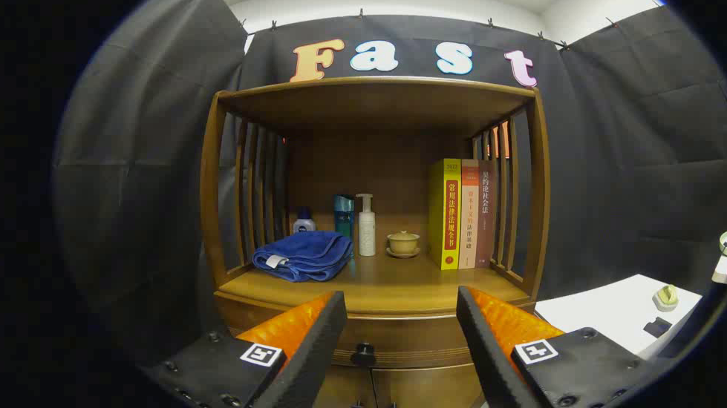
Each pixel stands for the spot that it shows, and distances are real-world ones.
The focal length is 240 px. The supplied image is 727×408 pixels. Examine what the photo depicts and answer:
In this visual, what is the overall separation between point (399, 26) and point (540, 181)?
120.6 centimetres

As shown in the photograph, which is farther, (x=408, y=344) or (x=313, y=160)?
(x=313, y=160)

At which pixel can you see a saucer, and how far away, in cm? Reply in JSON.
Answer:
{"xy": [404, 255], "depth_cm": 58.4}

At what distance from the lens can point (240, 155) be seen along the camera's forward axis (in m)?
0.429

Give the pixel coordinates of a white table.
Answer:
(612,310)

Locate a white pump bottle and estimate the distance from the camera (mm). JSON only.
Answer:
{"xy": [366, 225], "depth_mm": 636}

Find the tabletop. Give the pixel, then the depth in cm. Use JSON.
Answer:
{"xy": [375, 286], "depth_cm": 40.8}

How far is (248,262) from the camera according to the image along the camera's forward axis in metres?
0.451

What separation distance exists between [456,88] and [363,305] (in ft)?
1.311

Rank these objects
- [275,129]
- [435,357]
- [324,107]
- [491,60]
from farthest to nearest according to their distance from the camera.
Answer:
[491,60], [275,129], [324,107], [435,357]

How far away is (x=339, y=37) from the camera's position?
36.33 inches

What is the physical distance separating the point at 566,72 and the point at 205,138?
1.656 metres

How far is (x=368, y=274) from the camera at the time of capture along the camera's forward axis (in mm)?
476

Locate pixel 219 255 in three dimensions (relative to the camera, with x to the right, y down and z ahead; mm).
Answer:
(-259, 105, 355)

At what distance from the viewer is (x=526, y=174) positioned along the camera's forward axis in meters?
0.785

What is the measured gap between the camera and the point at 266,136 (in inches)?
20.80

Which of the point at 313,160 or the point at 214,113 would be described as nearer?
the point at 214,113

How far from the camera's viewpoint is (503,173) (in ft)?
1.357

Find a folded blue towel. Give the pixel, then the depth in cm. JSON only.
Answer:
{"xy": [304, 255], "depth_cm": 43.9}

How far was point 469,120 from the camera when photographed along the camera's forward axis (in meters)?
0.442

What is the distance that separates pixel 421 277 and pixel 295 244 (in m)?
0.264

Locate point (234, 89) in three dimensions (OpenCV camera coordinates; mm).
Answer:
(-672, -619, 914)

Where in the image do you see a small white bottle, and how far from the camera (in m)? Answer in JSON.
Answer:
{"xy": [304, 221], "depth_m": 0.615}
